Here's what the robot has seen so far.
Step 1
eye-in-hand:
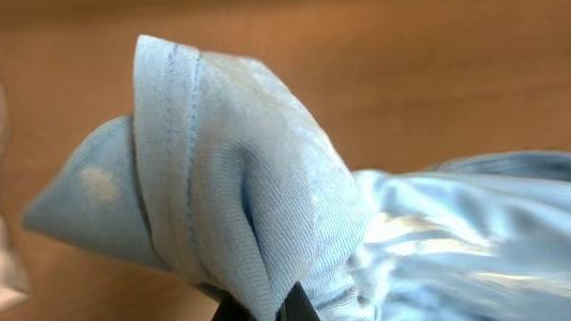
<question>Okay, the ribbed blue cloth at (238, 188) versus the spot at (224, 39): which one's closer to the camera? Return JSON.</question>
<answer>{"value": "ribbed blue cloth at (238, 188)"}</answer>
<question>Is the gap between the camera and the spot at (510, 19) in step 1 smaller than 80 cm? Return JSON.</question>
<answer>{"value": true}</answer>
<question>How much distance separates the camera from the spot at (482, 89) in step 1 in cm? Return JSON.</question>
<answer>{"value_cm": 52.3}</answer>
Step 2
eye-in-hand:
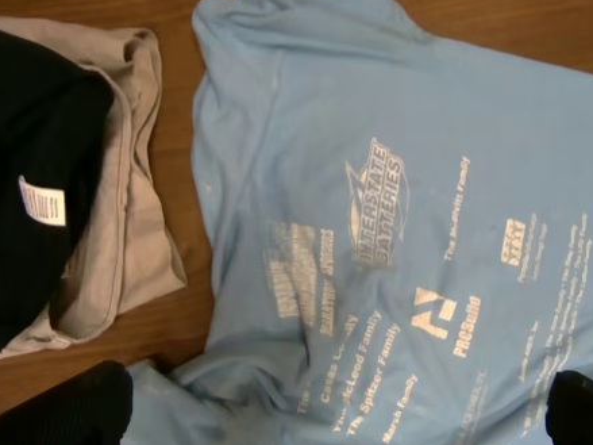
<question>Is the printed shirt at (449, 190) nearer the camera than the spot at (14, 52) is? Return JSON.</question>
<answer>{"value": false}</answer>
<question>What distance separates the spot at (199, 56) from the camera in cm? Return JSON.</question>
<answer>{"value_cm": 42.2}</answer>
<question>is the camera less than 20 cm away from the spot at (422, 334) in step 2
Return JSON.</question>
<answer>{"value": false}</answer>
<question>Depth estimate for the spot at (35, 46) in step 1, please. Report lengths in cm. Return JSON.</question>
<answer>{"value_cm": 37.1}</answer>
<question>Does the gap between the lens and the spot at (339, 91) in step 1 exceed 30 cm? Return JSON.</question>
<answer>{"value": true}</answer>
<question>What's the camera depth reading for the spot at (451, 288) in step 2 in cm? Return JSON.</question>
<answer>{"value_cm": 39.1}</answer>
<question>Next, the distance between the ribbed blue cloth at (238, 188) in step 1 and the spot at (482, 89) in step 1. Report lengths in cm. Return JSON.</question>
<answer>{"value_cm": 55.8}</answer>
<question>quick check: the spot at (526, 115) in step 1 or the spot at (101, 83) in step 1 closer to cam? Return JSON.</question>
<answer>{"value": "spot at (101, 83) in step 1"}</answer>
